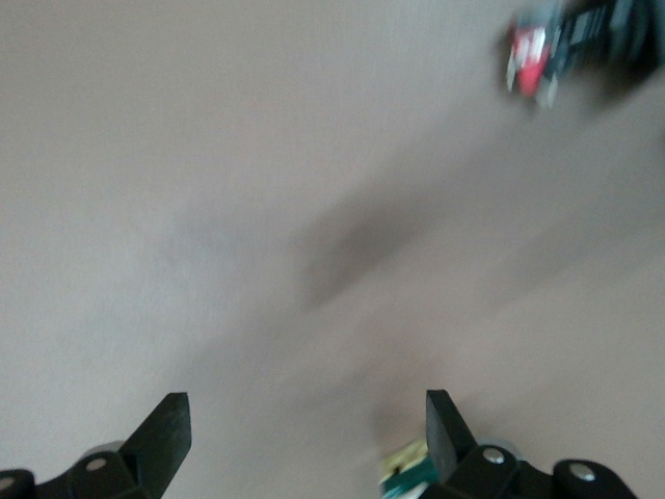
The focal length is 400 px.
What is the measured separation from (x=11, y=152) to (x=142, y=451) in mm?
180

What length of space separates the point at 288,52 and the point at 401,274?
119mm

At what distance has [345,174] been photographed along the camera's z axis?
0.194 meters

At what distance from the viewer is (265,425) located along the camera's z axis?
0.781ft

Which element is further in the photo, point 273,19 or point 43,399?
point 43,399

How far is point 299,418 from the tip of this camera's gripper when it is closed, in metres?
0.081

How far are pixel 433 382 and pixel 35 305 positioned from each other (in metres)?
0.230

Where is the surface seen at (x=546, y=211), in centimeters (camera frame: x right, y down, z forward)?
(10.1, -1.9, 19.1)

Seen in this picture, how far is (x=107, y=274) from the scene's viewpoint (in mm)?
219

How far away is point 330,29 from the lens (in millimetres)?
177

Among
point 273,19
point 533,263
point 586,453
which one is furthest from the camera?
point 586,453

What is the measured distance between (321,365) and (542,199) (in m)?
0.142

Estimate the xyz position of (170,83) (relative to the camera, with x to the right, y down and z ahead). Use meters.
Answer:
(-0.078, -0.079, 0.189)

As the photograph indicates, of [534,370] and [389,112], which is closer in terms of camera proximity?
[389,112]

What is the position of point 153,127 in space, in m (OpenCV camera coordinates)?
(-0.089, -0.061, 0.195)

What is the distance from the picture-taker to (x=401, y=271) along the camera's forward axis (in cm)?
20.5

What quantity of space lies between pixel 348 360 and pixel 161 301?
10.8 cm

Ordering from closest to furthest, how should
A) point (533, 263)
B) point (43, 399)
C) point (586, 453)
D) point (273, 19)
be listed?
point (273, 19) < point (533, 263) < point (586, 453) < point (43, 399)

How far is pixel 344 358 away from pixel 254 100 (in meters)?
0.141

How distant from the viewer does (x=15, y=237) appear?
218 millimetres

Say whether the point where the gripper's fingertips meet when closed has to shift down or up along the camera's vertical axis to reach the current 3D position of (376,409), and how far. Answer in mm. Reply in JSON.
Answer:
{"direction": "down", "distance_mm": 30}

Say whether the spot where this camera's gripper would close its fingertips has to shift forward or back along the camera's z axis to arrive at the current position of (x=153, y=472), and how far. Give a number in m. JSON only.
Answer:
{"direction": "back", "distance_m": 0.046}

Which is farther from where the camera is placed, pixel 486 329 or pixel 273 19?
pixel 486 329

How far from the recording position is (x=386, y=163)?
0.628 feet

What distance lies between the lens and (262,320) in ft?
0.719

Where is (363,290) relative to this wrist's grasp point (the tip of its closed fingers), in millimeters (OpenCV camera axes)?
(25, -39, 46)

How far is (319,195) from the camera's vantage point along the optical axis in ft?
0.650
